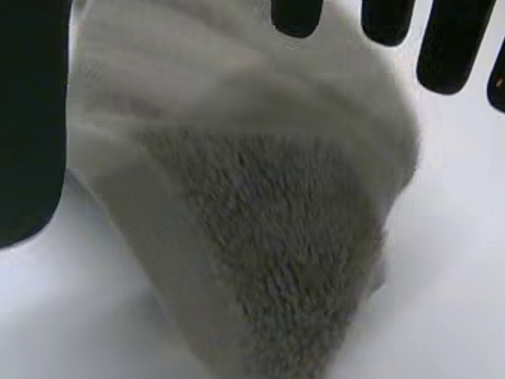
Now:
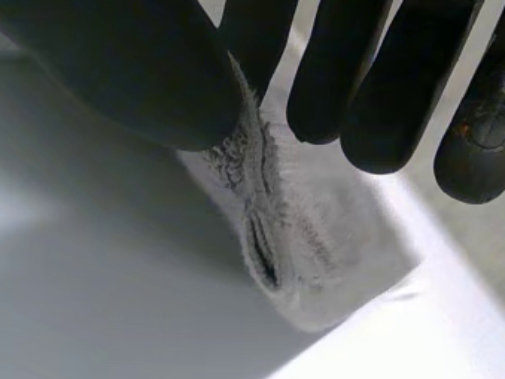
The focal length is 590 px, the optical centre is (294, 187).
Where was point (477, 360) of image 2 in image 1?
out of view
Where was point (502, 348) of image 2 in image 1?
out of view
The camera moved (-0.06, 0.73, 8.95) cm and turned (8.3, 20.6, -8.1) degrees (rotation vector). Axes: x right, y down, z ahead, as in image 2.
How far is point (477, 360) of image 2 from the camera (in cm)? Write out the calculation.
Same point in image 1: out of view, so can't triangulate
Depth by eye ≈ 46.3 cm
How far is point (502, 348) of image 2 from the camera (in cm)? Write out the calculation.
Same point in image 1: out of view, so can't triangulate
Depth by eye ≈ 52.6 cm
